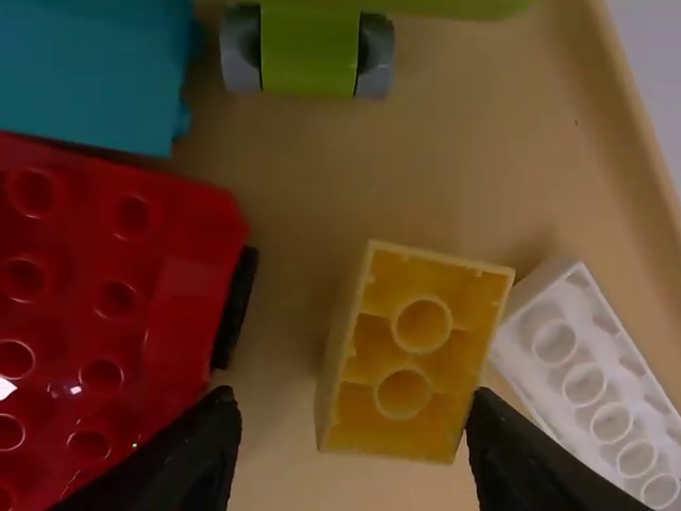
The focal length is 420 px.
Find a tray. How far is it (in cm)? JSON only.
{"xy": [507, 153], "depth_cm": 10.3}
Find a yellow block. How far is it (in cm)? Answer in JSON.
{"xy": [412, 330], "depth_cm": 8.7}
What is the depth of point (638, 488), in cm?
12.2
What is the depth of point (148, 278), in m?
0.080
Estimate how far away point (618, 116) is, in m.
0.101
